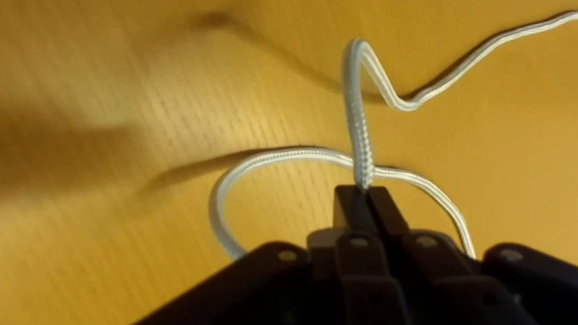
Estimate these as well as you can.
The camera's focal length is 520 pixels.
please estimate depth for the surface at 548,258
Approx. 12.5 cm
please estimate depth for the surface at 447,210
Approx. 36.1 cm
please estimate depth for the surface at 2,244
Approx. 16.9 cm
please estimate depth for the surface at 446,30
Approx. 32.3 cm
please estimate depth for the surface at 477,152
Approx. 37.9 cm
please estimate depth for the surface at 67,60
Approx. 17.2 cm
